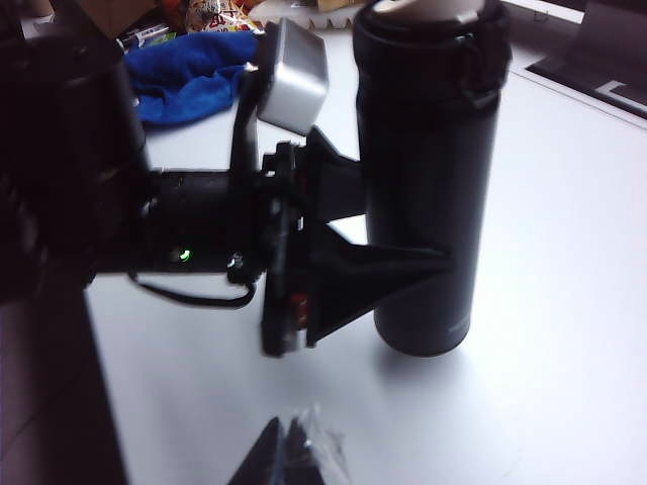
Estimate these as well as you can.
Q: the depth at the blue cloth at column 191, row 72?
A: 674 millimeters
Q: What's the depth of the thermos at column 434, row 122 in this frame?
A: 187 millimeters
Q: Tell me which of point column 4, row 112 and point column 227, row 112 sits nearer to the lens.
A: point column 4, row 112
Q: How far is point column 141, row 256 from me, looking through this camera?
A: 227 millimeters
